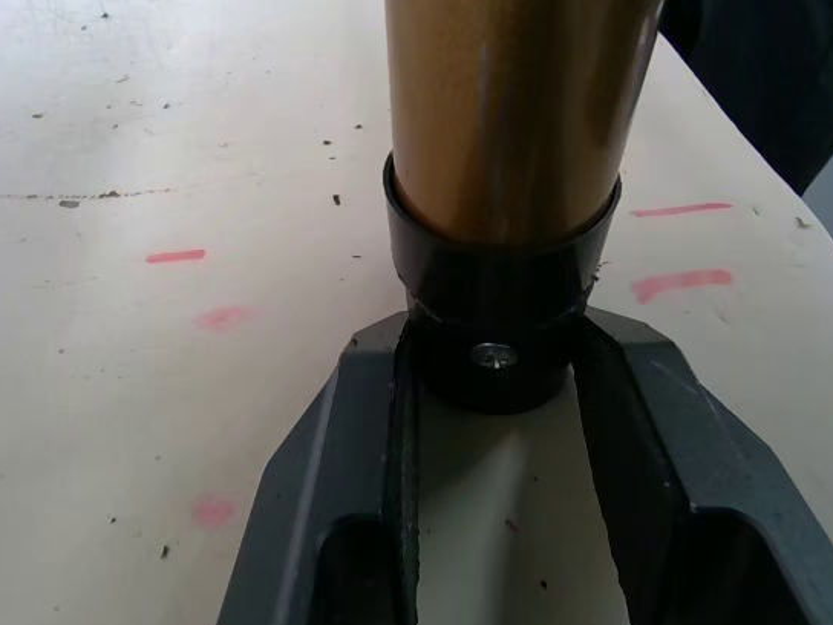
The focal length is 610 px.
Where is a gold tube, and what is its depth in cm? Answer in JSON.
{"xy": [553, 60], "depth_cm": 5.6}
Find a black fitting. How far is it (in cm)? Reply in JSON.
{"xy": [495, 313], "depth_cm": 7.7}
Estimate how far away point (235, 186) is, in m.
0.138
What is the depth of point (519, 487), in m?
0.092
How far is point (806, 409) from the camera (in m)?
0.104
